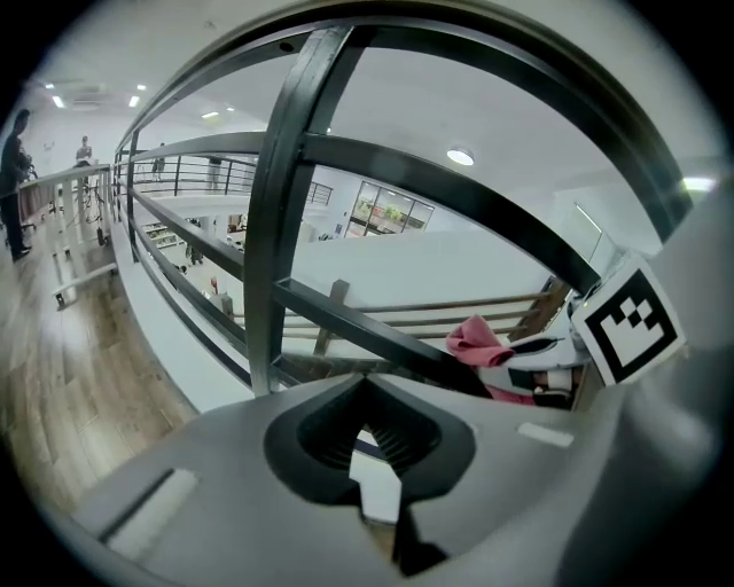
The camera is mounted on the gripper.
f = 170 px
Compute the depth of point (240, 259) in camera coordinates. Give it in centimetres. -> approximately 21.8 cm
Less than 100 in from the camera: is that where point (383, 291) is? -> yes
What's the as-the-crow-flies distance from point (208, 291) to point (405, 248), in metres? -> approximately 5.590 m
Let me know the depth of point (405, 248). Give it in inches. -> approximately 57.4 in
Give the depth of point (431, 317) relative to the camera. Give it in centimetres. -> approximately 154.3 cm
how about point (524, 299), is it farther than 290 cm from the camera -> no
